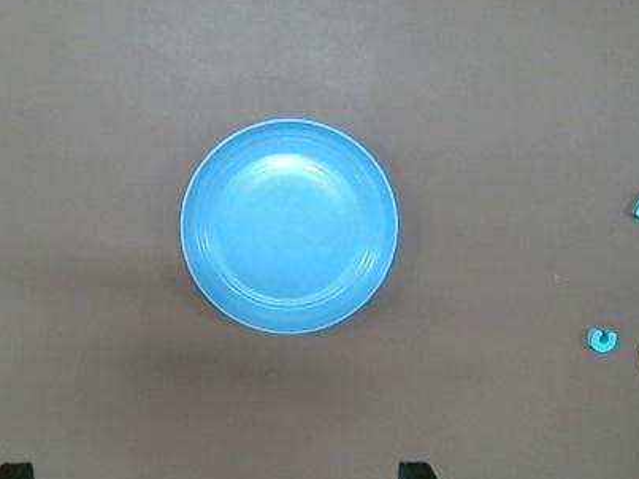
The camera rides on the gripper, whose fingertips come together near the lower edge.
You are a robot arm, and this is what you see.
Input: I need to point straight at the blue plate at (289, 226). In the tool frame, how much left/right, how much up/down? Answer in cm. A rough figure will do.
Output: Right: 4 cm / up: 4 cm.
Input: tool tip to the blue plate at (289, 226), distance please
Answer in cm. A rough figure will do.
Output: 42 cm.
